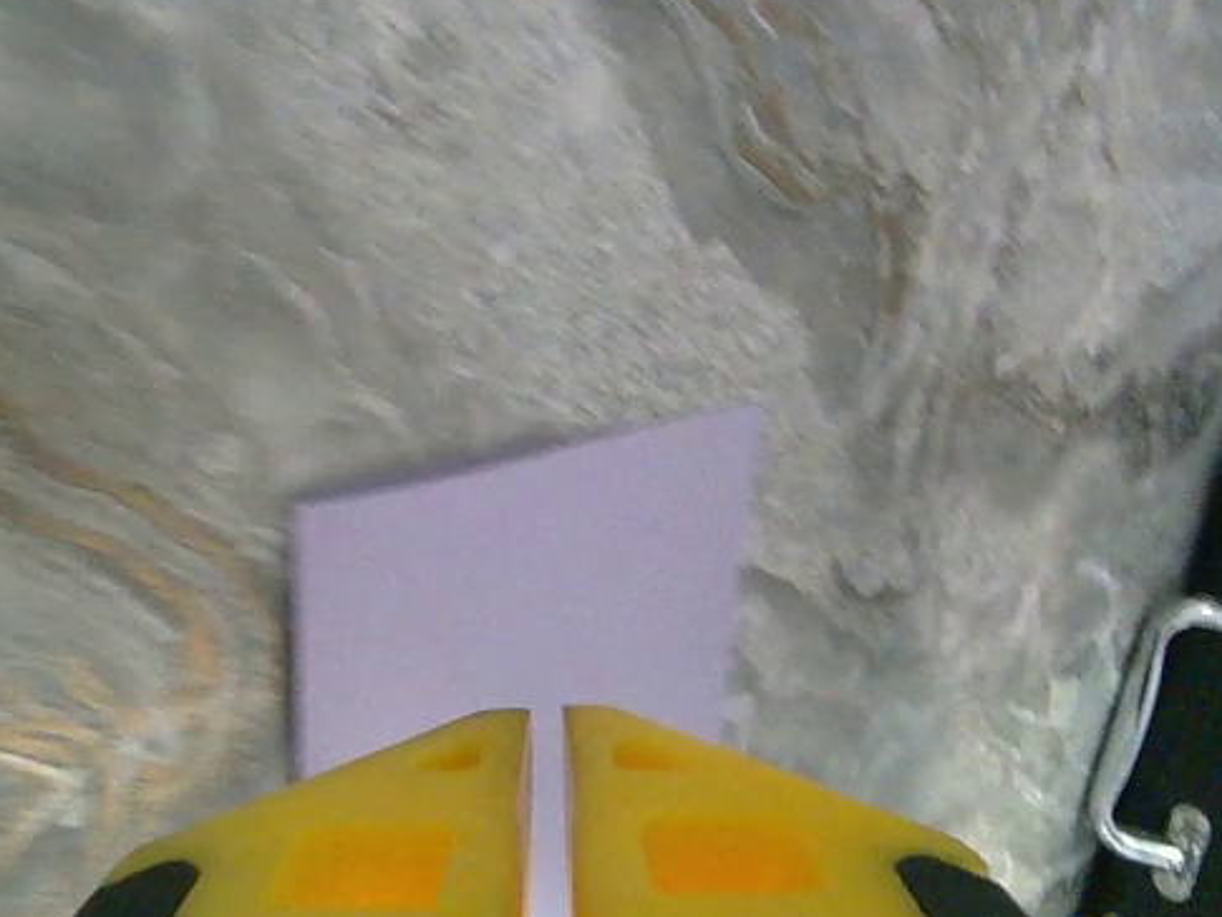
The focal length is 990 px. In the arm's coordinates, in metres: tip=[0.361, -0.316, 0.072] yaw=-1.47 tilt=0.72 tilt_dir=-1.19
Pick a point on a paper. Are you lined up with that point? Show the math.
Paper: at (553, 578)
Going straight down, the gripper lands at: (283, 570)
Gap right in the image: about 0.048 m
Gap up in the image: about -0.016 m
Image right, in the arm's axes = (cos(yaw), sin(yaw)) = (cos(-1.47), sin(-1.47)) = (0.101, -0.995)
Image up, in the arm's axes = (-sin(yaw), cos(yaw)) = (0.995, 0.101)
Move = gap right * image right + gap up * image up = 0.048 * (0.101, -0.995) + (-0.016) * (0.995, 0.101) = (-0.011, -0.049) m
Target = tip + move = (0.361, -0.316) + (-0.011, -0.049) = (0.350, -0.365) m
Length of the move = sqrt((-0.011)^2 + (-0.049)^2) = 0.050 m
Lined up (within 0.02 m)? 0.050 >= 0.02, so no
